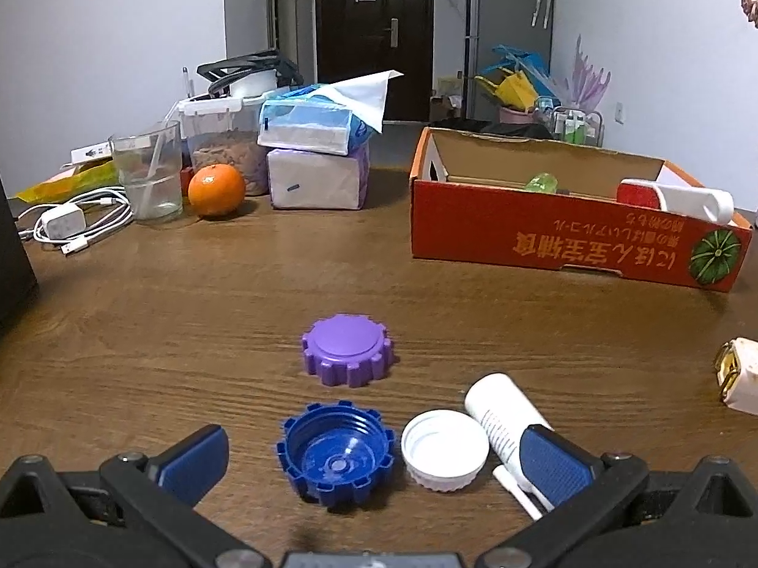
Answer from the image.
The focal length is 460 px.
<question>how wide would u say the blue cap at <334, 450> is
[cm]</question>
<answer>5 cm.</answer>
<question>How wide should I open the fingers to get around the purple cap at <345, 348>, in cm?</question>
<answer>5 cm.</answer>
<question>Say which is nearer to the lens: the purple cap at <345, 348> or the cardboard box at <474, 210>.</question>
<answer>The purple cap.</answer>
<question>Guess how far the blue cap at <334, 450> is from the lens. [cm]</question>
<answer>21 cm.</answer>
